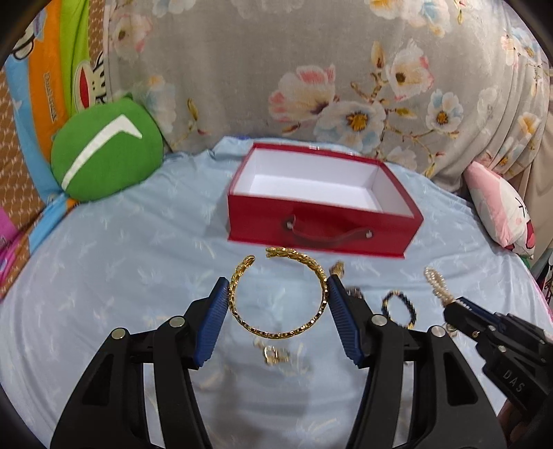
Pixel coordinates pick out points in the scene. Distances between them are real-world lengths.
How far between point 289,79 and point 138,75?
44.0cm

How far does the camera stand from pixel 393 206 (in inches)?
16.43

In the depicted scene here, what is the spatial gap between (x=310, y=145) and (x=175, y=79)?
1.439ft

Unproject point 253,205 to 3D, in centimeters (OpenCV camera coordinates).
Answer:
(-3.3, -2.8, 30.6)

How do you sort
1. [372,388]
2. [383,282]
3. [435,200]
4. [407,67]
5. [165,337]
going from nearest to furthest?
[372,388]
[165,337]
[383,282]
[407,67]
[435,200]

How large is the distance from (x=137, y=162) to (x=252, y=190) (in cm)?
33.7

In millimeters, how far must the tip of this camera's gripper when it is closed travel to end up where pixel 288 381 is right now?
142

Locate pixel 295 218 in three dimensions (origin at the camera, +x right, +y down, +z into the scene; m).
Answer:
(0.027, -0.009, 0.304)

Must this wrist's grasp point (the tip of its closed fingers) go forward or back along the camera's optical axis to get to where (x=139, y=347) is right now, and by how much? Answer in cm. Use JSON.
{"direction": "back", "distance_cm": 7.1}

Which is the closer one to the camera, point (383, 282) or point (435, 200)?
point (383, 282)

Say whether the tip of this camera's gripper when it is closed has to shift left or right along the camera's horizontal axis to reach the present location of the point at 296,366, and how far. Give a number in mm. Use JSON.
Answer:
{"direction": "right", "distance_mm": 22}

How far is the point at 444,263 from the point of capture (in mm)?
337

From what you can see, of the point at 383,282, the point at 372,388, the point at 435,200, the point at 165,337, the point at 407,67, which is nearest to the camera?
the point at 372,388

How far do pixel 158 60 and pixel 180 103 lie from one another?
6.10 inches

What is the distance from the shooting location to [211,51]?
38.7cm

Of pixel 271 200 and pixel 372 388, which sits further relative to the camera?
pixel 271 200

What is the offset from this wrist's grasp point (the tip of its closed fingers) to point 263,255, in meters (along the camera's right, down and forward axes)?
(-0.020, 0.015, 0.201)

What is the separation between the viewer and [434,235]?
413 mm

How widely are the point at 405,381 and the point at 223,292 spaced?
0.25 meters

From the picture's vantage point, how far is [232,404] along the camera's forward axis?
0.504ft

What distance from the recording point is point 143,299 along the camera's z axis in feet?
0.78

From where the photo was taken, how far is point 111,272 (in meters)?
0.26

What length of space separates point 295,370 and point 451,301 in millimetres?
172

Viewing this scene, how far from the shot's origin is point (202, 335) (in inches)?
2.74

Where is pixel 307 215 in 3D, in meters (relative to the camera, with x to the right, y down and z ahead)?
(0.045, -0.013, 0.306)

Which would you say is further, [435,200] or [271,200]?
[435,200]

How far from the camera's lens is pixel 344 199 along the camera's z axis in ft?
1.58
